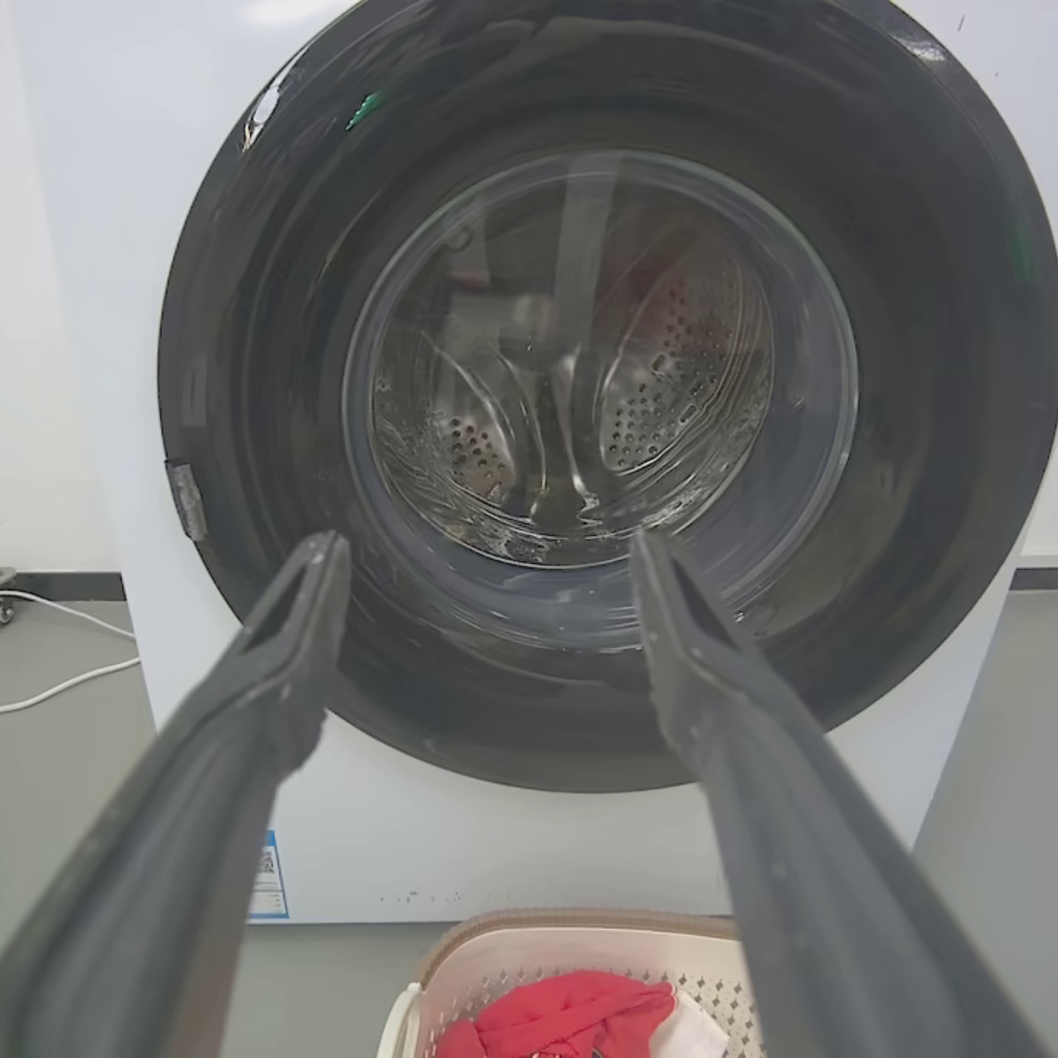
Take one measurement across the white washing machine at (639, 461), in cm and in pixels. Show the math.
True size ≈ 54.7 cm
Edges: (100, 461), (1044, 461)
Size in pixels = 1044 − 100 = 944 px
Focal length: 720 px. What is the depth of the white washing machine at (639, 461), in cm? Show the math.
Depth = focal length × true size / size in pixels = 720 × 54.7 / 944 = 41.7 cm
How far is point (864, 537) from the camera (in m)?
0.433
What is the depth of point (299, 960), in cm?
61.9
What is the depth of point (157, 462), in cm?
43.9
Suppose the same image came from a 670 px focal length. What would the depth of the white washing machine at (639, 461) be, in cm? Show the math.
Depth = focal length × true size / size in pixels = 670 × 54.7 / 944 = 38.8 cm
